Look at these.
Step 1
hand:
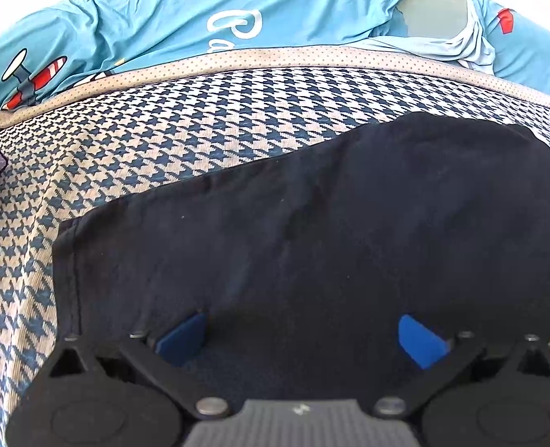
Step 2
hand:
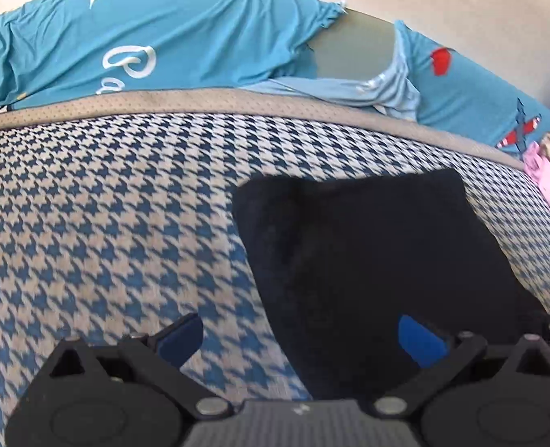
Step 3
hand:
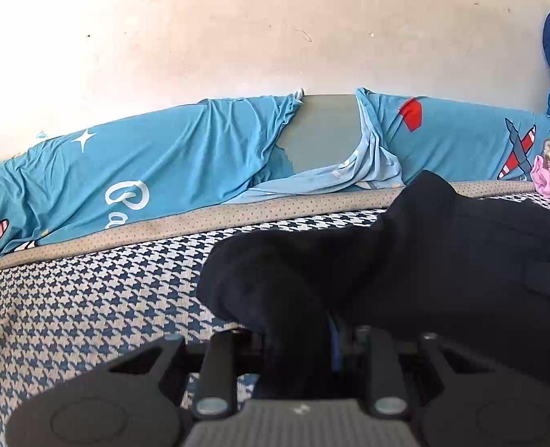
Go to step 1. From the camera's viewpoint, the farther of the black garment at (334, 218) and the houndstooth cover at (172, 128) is the houndstooth cover.
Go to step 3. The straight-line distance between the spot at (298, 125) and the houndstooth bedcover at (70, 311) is 40.9 centimeters.
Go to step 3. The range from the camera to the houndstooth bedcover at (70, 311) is 29.8 centimeters.
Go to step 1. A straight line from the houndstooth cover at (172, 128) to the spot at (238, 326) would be 21.5 centimeters long.
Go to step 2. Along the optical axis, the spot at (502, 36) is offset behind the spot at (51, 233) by 24.3 centimeters.
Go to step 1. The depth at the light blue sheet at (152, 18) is 34.1 centimeters.
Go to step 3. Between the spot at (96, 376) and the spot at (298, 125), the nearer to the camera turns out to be the spot at (96, 376).
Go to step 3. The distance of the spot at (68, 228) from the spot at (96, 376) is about 46.5 centimeters.
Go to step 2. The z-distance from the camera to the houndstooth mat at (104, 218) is 22.2 centimeters.
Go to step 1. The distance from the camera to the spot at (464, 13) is 34.6 centimeters.
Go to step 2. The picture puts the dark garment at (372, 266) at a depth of 19.8 centimeters.
